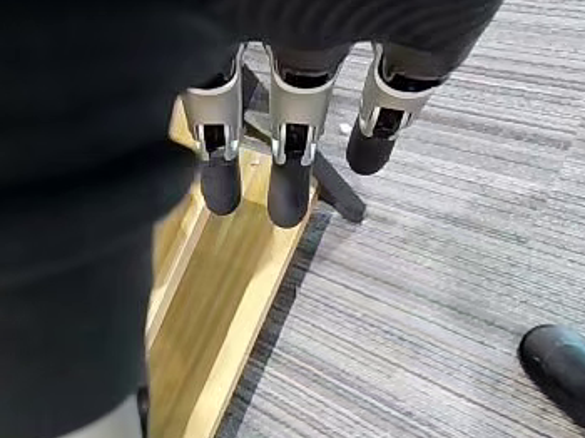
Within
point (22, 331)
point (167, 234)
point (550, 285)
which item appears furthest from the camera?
point (550, 285)

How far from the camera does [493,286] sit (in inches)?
22.06

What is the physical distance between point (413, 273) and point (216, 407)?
0.888 feet

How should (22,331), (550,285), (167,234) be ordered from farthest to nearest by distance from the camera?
1. (550,285)
2. (167,234)
3. (22,331)

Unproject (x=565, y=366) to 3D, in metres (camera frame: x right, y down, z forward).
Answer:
(0.258, 0.141, 0.496)

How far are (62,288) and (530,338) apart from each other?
0.555m

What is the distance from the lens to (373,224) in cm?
63.0

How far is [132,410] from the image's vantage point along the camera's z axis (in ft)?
0.198

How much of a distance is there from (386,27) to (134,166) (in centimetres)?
4.3

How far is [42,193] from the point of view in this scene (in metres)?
0.046

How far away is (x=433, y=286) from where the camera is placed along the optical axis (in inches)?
22.99

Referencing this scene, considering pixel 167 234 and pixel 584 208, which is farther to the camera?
pixel 584 208

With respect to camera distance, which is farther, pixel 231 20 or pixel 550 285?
pixel 550 285

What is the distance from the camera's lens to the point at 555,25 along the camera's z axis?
604mm

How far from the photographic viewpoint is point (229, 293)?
0.567 metres

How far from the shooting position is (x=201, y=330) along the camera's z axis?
0.568 meters

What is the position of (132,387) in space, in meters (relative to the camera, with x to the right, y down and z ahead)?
(-0.019, 0.020, 0.059)

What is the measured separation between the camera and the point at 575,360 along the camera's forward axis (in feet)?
1.626

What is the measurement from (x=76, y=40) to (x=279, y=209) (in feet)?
0.490

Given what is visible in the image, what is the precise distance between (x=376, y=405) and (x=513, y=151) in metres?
0.323

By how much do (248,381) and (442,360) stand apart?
24.2 cm

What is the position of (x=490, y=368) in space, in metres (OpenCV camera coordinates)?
(0.206, 0.157, 0.542)
